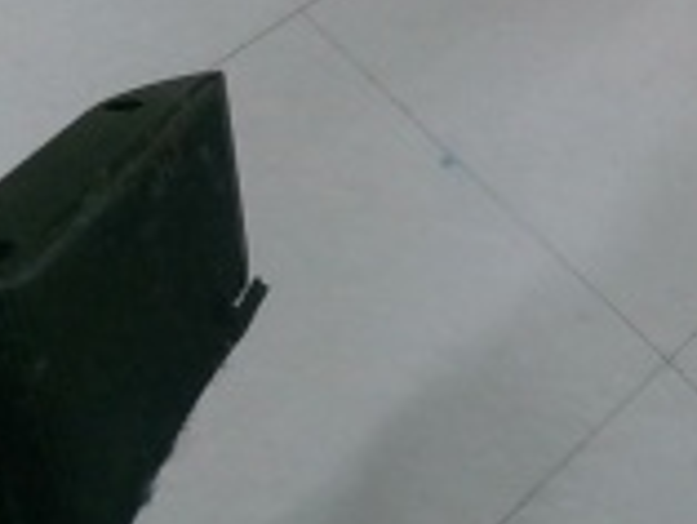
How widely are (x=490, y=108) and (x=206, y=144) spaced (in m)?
0.08

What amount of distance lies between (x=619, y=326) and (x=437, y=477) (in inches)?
1.45

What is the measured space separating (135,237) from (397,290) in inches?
2.91

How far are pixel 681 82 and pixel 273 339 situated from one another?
85 mm

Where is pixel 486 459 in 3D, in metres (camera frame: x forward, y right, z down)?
(0.143, 0.020, 0.029)

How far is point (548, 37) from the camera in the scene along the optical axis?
17.4 centimetres

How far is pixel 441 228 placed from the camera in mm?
160

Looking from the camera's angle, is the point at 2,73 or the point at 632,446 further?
the point at 2,73

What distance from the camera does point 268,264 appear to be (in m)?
0.16

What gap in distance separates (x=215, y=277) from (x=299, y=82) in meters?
0.08

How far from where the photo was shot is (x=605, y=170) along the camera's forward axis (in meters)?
0.16

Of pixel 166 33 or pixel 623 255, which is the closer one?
pixel 623 255

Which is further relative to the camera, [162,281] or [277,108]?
[277,108]

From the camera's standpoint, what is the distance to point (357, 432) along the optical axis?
5.79 inches

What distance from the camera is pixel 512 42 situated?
17.5 cm

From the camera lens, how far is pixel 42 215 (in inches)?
3.18

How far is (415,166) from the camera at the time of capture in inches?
6.52

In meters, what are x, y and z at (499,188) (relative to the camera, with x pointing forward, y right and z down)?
(0.162, 0.026, -0.012)

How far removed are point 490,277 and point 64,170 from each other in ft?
0.27

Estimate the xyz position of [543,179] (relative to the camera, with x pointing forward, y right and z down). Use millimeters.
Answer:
(162, 33, -14)

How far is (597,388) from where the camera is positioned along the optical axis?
0.14 m

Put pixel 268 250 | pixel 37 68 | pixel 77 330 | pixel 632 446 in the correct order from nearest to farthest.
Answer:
pixel 77 330
pixel 632 446
pixel 268 250
pixel 37 68

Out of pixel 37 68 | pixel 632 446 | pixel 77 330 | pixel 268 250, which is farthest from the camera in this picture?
pixel 37 68
